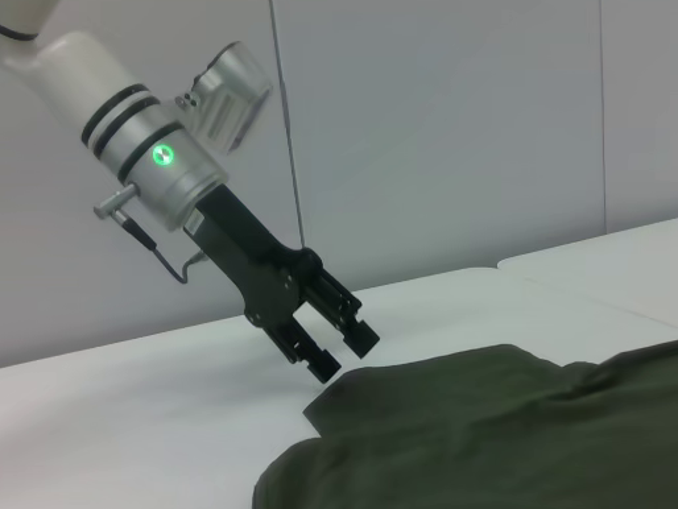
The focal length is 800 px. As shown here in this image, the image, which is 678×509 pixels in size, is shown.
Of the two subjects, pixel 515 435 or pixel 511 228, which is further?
pixel 511 228

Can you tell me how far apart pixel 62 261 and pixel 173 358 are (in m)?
0.155

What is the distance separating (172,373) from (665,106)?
27.02 inches

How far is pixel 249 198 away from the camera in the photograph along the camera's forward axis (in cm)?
83.3

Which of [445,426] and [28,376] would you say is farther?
[28,376]

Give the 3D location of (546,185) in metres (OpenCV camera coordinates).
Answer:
(0.248, -0.083, 0.959)

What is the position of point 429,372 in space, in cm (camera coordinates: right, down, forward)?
(6.9, 9.1, 61.1)

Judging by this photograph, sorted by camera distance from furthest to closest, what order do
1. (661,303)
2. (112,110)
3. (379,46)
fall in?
(379,46), (661,303), (112,110)

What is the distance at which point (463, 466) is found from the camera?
45.7 centimetres

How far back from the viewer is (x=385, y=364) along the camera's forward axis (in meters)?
0.649

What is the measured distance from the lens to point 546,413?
50.8 centimetres

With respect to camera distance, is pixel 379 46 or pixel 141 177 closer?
pixel 141 177

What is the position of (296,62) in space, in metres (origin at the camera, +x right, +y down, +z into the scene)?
(-0.043, -0.194, 0.816)

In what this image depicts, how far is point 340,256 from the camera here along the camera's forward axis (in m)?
0.883

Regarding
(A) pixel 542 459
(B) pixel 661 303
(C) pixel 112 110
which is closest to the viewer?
(A) pixel 542 459

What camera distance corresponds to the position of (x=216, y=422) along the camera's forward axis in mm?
578

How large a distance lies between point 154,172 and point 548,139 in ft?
1.800

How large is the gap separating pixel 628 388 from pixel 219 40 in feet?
1.632

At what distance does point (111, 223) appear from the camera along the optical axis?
2.596ft

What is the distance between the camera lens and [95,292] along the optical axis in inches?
31.43

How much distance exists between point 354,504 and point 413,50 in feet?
1.834

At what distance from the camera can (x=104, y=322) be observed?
80.8cm

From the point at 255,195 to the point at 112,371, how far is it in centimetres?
23.5
